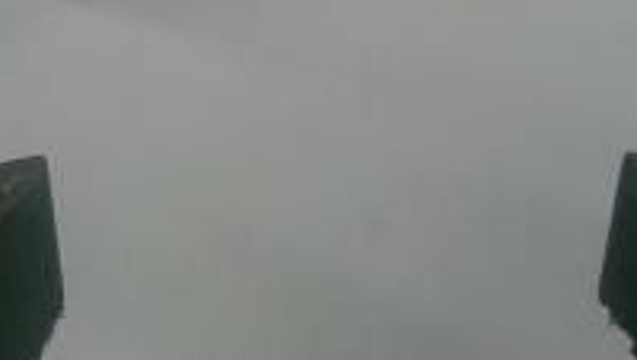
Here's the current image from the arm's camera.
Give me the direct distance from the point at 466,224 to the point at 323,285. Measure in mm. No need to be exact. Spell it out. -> Forty millimetres.
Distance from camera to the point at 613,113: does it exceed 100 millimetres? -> Yes.
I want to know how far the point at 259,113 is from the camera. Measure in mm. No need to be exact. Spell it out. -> One hundred ninety-nine millimetres.
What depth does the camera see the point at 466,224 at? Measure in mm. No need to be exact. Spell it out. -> One hundred seventy-eight millimetres.
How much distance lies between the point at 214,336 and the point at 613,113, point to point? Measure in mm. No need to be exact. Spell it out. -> One hundred twenty-four millimetres.
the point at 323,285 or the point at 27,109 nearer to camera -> The point at 323,285.
